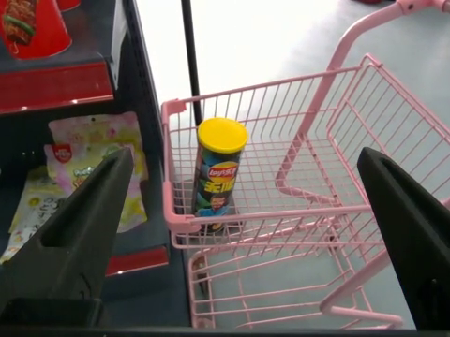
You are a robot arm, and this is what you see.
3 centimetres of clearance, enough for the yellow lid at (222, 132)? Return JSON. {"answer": false}
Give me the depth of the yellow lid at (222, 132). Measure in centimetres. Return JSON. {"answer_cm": 41.0}
